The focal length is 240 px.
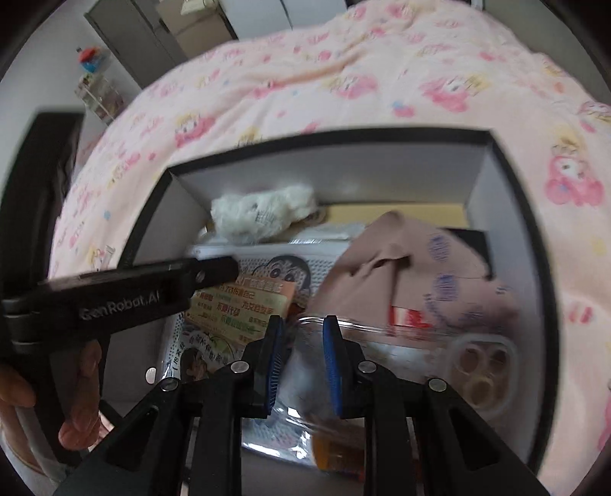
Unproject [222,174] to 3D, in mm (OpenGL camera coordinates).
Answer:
(-74, 78, -200)

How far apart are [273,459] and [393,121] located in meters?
0.339

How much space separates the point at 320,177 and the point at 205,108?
1.200 feet

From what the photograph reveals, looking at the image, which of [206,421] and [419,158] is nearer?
[206,421]

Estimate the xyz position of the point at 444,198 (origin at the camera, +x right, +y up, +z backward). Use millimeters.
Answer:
(129, 56, -182)

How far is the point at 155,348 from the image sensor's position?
0.187 metres

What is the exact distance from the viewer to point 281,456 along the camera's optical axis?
123 mm

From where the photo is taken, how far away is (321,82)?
326mm

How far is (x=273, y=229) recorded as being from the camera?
19.1cm

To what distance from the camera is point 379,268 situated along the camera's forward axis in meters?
0.144

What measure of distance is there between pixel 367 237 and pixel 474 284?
0.248 feet

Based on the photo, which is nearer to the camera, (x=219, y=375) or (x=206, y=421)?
(x=206, y=421)

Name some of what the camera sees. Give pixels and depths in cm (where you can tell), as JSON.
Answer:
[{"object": "pouch", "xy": [412, 260], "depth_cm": 14.1}, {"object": "clear phone case", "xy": [481, 366]}]

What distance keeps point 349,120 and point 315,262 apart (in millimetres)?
196

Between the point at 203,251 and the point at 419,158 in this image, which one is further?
the point at 203,251

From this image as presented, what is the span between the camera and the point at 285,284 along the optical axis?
6.62 inches

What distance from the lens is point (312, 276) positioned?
171 mm

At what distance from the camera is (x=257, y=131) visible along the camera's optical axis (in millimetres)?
326
